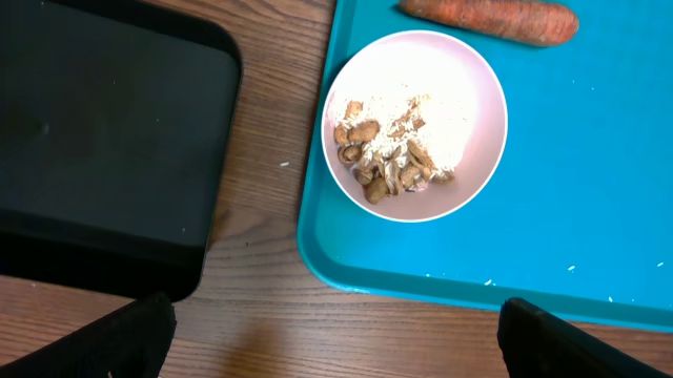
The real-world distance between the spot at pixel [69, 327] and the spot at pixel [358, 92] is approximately 29.1 centimetres.
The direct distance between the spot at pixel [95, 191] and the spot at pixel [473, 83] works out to 27.6 centimetres.
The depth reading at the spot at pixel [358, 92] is 23.2 centimetres.
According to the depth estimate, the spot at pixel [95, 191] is 24.7 centimetres from the camera.
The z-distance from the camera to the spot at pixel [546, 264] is 29.6 centimetres.
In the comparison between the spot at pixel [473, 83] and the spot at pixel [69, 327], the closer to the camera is the spot at pixel [473, 83].
